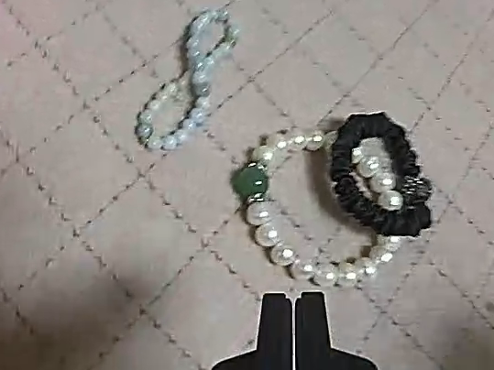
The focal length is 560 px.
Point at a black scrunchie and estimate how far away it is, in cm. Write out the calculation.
Location: (413, 218)
Edges: (347, 119), (406, 236)
Apparent span = √((406 − 347)² + (236 − 119)²) = 131 px
Physical span ≈ 5.4 cm
Distance = focal length × physical span / apparent span = 560 × 5.4 / 131 = 23.1 cm
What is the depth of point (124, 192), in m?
0.193
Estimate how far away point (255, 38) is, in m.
0.249
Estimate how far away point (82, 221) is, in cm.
18.2
